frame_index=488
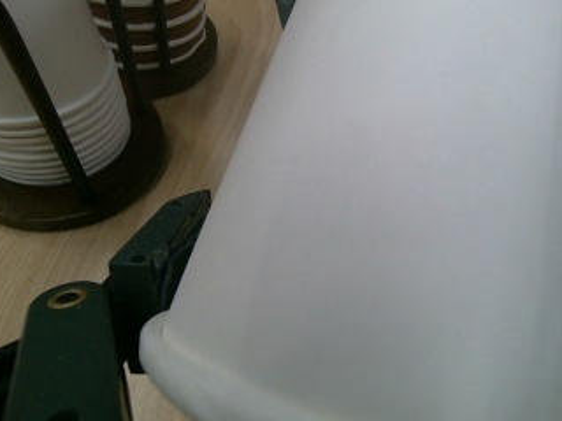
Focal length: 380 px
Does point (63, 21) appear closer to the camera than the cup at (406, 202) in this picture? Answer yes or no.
No.
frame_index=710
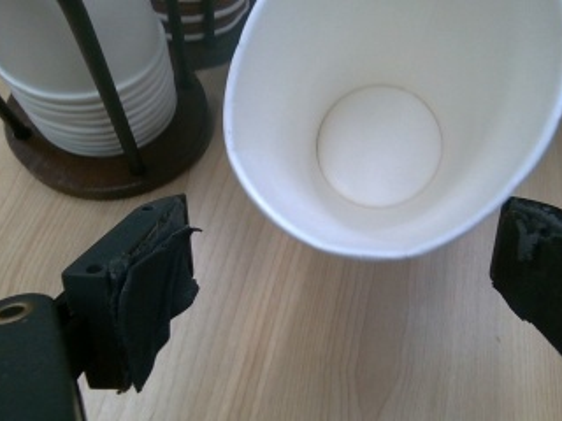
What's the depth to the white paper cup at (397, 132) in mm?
137 mm.
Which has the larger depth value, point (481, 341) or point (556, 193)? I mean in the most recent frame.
Point (556, 193).
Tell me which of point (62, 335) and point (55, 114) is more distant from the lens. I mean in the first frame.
Point (55, 114).
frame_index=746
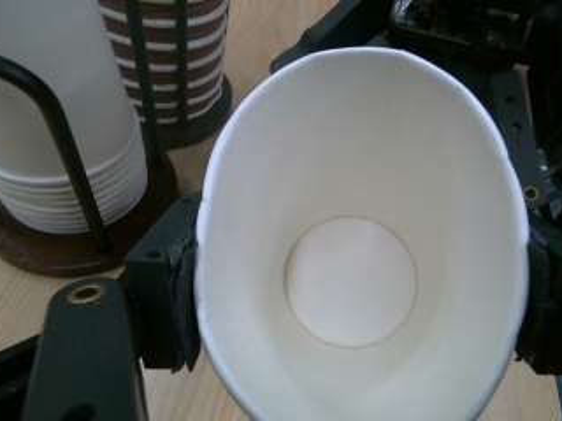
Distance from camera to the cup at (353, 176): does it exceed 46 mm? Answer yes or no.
Yes.
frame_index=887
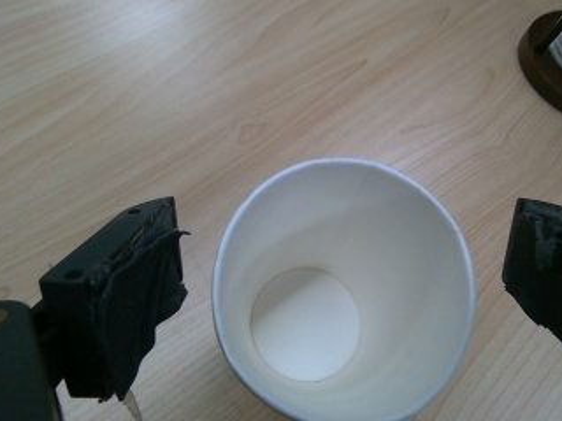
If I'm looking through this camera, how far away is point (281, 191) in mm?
108 mm.
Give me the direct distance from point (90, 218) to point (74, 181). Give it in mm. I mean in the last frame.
24 mm.
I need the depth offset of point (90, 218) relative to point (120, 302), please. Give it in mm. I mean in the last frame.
128 mm.
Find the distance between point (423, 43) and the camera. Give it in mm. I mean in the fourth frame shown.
275 mm.
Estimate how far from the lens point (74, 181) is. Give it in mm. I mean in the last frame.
208 mm.
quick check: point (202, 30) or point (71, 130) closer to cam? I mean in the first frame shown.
Point (71, 130).
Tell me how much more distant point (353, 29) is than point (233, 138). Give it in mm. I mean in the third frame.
70 mm.
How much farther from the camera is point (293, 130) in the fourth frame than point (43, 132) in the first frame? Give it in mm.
63 mm.
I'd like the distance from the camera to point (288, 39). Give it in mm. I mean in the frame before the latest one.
380 mm.
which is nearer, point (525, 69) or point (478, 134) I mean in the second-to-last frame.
Point (478, 134).
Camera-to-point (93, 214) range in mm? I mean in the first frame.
200 mm.
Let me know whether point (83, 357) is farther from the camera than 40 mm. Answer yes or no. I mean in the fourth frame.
Yes.
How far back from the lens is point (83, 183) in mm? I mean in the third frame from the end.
201 mm.
